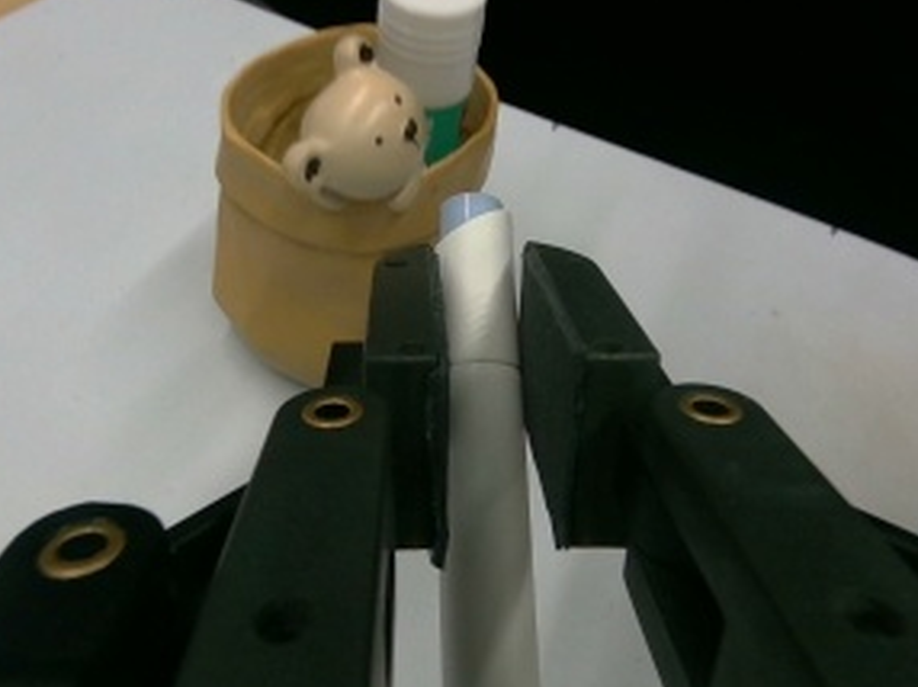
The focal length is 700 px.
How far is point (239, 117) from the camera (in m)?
0.18
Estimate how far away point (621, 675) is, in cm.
17.4
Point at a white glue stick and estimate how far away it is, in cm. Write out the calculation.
Pixel: (431, 27)
Opposite edges: (377, 54), (476, 66)
Apparent size = √((476 - 377)² + (66 - 54)²) = 100 px
Real size ≈ 2.5 cm
Depth = focal length × real size / apparent size = 700 × 2.5 / 100 = 17.5 cm
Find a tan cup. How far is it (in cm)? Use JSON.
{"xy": [296, 255], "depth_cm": 17.5}
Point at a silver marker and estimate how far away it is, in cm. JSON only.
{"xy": [486, 483], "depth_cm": 9.2}
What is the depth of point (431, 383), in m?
0.08
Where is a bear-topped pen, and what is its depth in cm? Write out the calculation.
Pixel: (354, 136)
Opposite edges: (308, 103), (423, 160)
Apparent size = √((423 - 308)² + (160 - 103)²) = 128 px
Real size ≈ 2.7 cm
Depth = focal length × real size / apparent size = 700 × 2.7 / 128 = 14.8 cm
